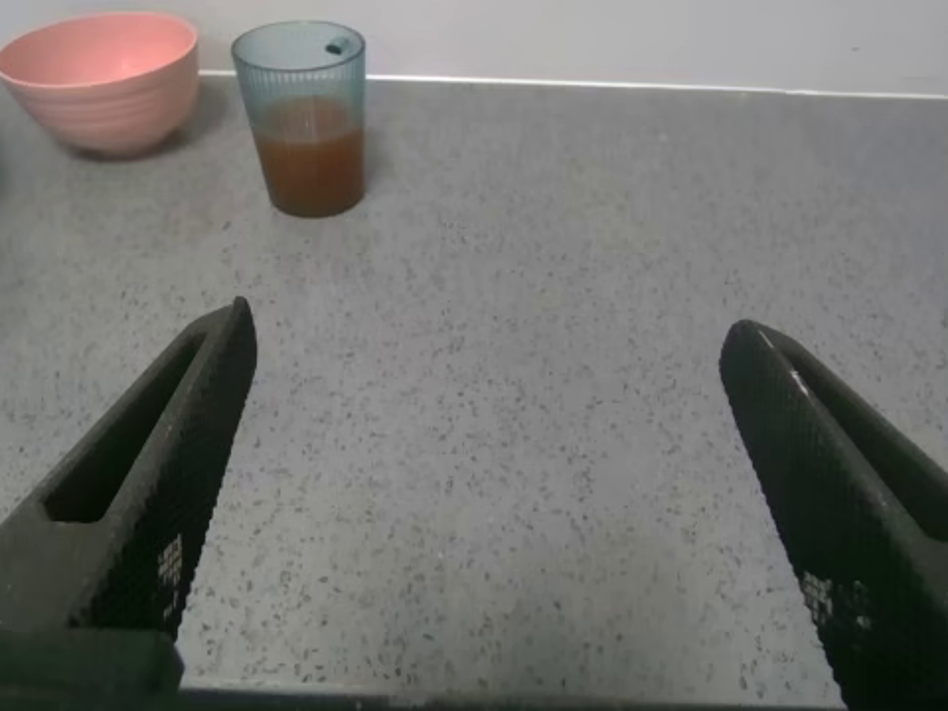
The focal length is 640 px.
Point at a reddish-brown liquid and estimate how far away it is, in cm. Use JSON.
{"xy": [309, 141], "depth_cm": 41.4}
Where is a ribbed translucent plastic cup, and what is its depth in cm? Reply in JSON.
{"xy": [277, 85], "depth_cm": 38.8}
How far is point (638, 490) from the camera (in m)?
0.305
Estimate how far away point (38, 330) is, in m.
0.374
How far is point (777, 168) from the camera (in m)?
0.522
